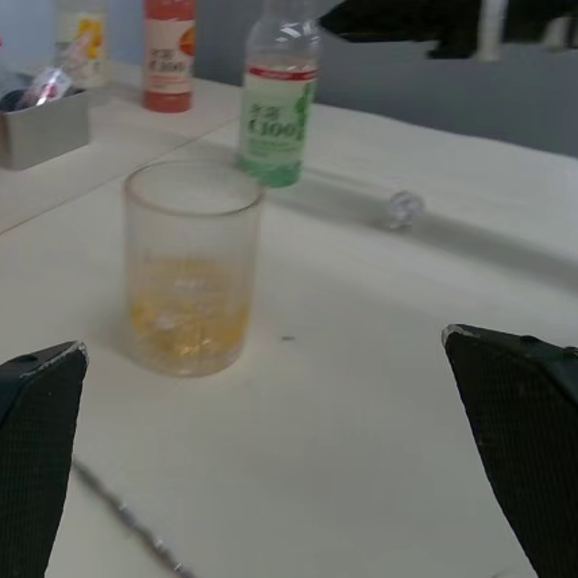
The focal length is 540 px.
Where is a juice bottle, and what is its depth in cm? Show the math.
Location: (170, 8)
Edge pixels: (146, 44), (194, 45)
Apparent size = √((194 - 146)² + (45 - 44)²) = 48 px
Actual size ≈ 5.6 cm
Distance = focal length × actual size / apparent size = 540 × 5.6 / 48 = 63.0 cm
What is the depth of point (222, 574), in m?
0.190
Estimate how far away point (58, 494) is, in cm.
8.4
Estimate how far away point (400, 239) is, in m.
0.426
